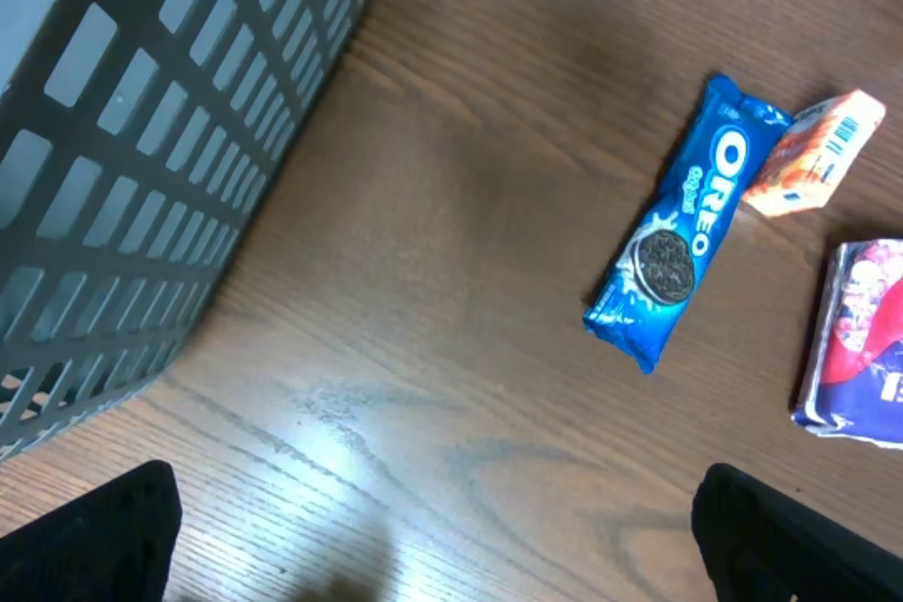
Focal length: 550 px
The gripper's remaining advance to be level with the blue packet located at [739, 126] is 295 millimeters.
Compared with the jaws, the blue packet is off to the right.
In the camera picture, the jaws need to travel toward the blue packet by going up.
